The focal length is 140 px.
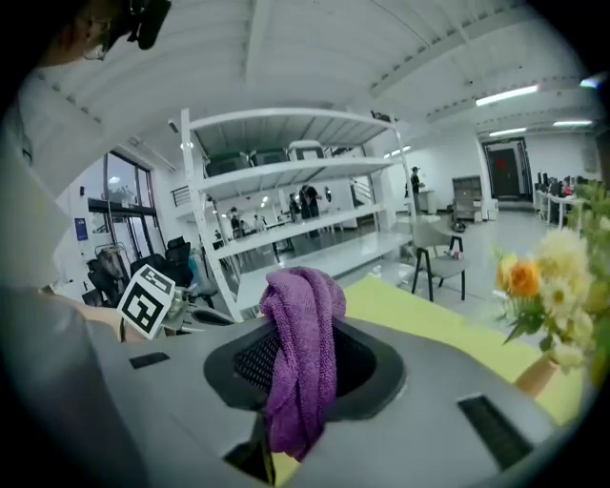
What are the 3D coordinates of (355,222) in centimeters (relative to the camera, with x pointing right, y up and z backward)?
(140.0, 60.2, -398.1)

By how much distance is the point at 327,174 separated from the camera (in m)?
1.404

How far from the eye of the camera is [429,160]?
10.684 feet

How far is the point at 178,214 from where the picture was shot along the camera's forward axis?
5296 millimetres

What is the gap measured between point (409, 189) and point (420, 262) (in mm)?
816

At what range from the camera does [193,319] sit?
0.173m

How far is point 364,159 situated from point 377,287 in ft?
3.491

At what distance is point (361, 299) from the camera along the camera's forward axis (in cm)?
50.3

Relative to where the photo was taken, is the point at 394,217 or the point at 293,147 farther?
the point at 394,217

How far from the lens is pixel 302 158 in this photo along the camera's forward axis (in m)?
1.036

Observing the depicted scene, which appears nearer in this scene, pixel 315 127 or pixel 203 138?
pixel 203 138

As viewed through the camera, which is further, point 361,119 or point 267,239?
point 361,119

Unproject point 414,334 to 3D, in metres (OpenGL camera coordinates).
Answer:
(0.286, -0.242, -0.294)

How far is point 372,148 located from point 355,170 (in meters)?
0.645

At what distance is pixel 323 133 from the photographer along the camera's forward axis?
4.120ft

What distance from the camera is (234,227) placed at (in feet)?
15.577

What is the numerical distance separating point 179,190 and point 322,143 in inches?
283.68

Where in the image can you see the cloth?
(301, 348)
